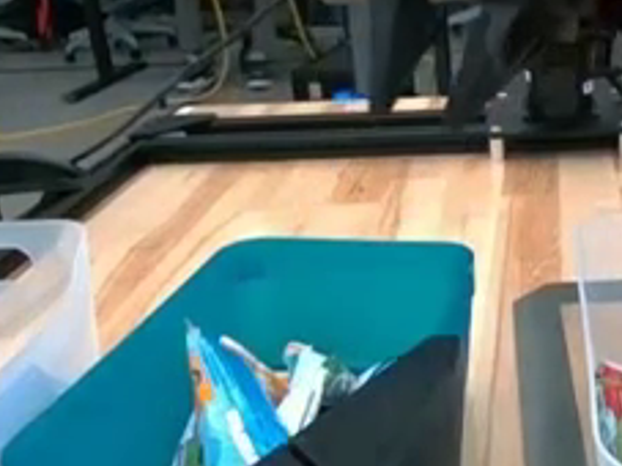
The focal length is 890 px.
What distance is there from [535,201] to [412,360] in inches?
22.21

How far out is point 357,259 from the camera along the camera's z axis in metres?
0.44

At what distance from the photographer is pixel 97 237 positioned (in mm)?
698

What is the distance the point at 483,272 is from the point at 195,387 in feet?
0.76

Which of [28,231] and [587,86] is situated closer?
[28,231]

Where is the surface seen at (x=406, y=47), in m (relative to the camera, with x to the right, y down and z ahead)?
(0.043, -0.082, 0.394)

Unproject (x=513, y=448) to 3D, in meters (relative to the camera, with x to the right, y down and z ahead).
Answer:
(0.089, 0.095, 0.384)

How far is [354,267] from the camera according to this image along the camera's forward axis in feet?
1.44

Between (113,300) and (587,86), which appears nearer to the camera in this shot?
(113,300)

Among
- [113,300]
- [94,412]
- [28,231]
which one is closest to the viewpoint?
[94,412]

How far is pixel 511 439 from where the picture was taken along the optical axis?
1.273ft

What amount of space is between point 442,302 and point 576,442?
93mm

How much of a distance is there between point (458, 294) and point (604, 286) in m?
0.12

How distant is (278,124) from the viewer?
88.1cm

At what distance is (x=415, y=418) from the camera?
8.1cm

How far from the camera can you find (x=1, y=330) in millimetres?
517

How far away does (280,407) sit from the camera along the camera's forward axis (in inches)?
15.64

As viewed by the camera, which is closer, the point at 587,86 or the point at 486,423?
the point at 486,423

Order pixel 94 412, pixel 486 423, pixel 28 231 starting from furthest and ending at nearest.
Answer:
1. pixel 28 231
2. pixel 486 423
3. pixel 94 412

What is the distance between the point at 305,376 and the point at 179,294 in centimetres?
6.7

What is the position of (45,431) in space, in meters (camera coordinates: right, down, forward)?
(-0.086, 0.066, 0.324)

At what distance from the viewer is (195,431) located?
0.40m

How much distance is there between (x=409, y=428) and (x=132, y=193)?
2.373 ft
